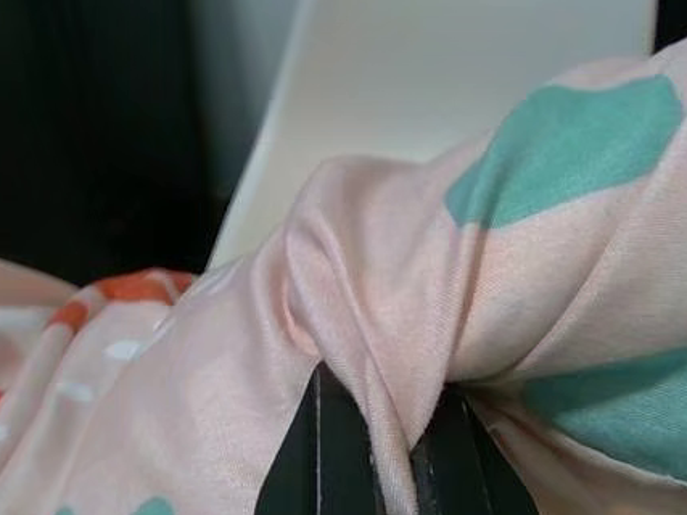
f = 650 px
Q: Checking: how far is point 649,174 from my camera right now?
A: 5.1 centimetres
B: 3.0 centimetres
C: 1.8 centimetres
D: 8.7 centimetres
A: D
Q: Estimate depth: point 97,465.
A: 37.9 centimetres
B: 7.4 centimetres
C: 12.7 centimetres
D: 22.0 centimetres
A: C
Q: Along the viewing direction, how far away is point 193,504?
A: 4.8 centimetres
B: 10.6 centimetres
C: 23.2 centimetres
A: B
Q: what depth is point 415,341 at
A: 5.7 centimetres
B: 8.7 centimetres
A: B
